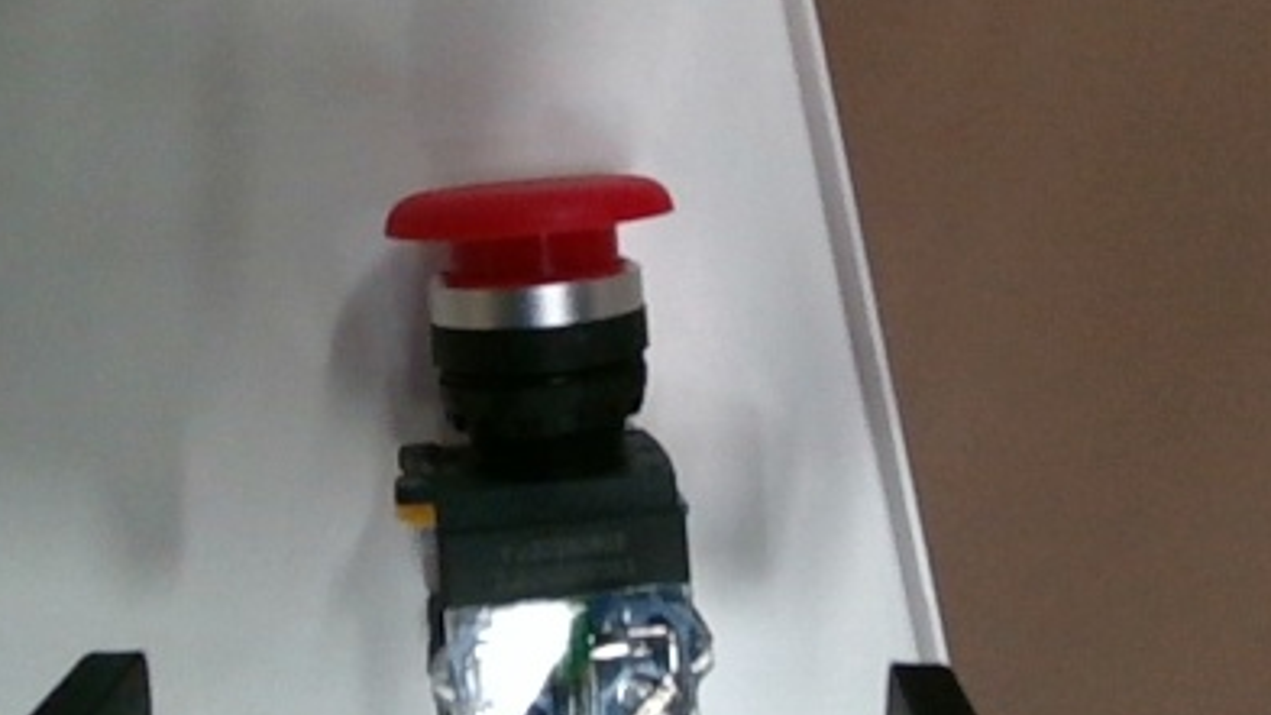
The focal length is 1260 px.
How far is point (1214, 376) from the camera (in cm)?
35.2
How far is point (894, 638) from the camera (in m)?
0.19
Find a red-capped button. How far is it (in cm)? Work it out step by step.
Pixel: (515, 231)
Edge pixels: (526, 183), (534, 283)
Apparent size = sqrt((534 - 526)^2 + (283 - 183)^2) = 100 px
Physical size: about 1.3 cm
Distance from the camera = focal length * physical size / apparent size = 1260 * 1.3 / 100 = 16.4 cm
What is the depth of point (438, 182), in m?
0.18
